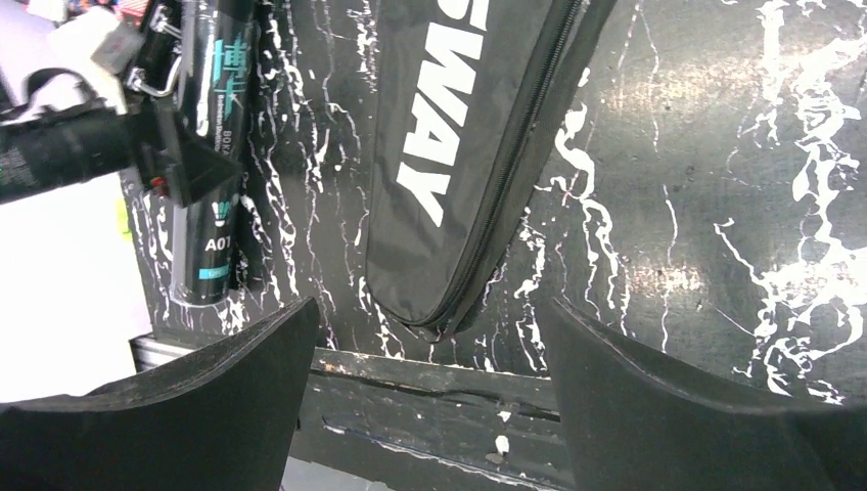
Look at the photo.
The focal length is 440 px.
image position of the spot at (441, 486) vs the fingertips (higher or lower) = lower
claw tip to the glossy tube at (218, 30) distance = 41 centimetres
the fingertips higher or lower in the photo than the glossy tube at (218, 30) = lower
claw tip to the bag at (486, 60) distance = 25 centimetres
